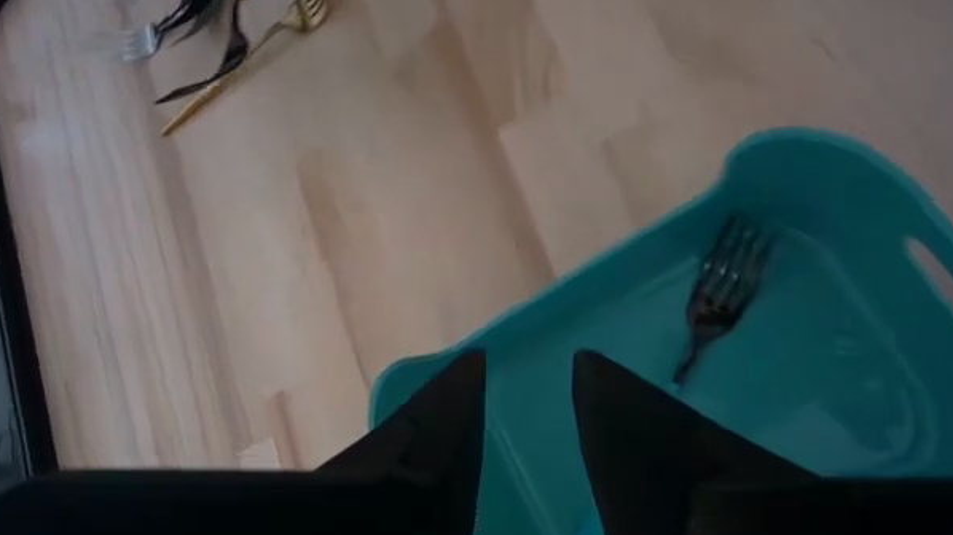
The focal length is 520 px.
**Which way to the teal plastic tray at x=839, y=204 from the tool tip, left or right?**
Right.

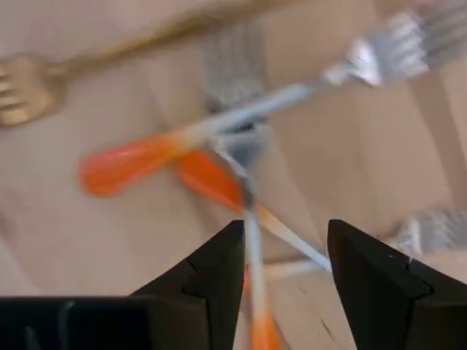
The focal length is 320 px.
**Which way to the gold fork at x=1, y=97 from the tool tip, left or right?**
Left.

